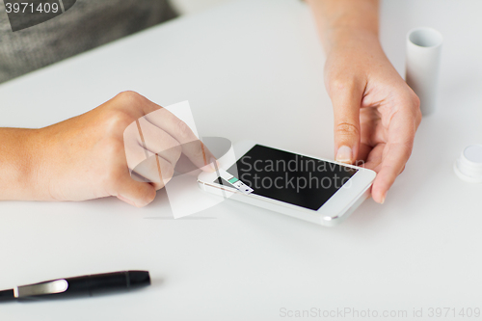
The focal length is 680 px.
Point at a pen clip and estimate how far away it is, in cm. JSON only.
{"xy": [41, 288], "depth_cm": 45.4}
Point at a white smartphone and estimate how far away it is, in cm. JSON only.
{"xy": [290, 183], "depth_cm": 50.7}
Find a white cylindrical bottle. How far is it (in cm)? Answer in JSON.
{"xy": [424, 66], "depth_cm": 56.9}
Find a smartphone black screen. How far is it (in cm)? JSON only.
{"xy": [289, 176], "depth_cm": 51.4}
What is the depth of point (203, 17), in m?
0.77
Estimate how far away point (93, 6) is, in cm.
72.7
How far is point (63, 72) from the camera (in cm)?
69.0
